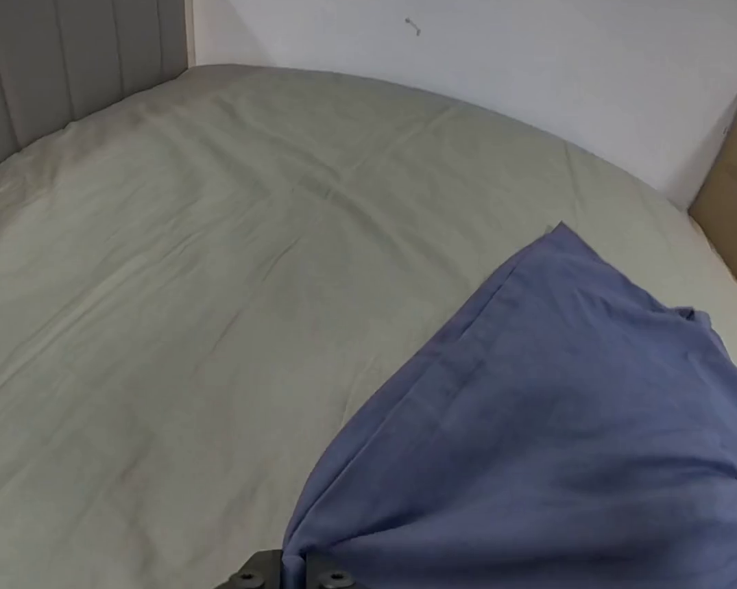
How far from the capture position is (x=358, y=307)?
10.71 inches

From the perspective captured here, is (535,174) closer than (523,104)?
Yes

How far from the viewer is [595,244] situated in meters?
0.47

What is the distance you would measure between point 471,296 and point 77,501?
0.977 feet

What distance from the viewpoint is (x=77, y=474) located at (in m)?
0.14

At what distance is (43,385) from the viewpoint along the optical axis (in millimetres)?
172

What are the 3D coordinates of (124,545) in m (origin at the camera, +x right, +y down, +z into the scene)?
(-0.108, 0.110, 0.124)

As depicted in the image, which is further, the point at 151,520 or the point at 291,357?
the point at 291,357

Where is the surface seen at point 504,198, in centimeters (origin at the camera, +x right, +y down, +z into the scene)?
(17.5, -12.6, 48.1)

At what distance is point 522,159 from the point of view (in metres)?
0.65

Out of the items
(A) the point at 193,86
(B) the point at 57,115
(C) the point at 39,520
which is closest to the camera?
(C) the point at 39,520

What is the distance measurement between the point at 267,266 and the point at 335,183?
16.3 centimetres

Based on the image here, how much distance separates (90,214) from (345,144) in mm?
327

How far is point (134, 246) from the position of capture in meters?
0.28

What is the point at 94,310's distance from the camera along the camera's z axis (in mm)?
224

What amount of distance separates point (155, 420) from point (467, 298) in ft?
0.79

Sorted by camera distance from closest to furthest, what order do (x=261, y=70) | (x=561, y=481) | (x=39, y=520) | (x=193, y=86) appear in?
(x=39, y=520) < (x=561, y=481) < (x=193, y=86) < (x=261, y=70)

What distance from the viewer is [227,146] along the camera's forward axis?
454 mm

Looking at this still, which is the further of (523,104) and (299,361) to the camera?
(523,104)

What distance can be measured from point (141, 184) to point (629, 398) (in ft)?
1.60

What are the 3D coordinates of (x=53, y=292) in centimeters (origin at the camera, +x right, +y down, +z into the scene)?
(-23.4, -1.5, 23.0)

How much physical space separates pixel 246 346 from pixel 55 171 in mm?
407

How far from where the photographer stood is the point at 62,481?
0.445 feet
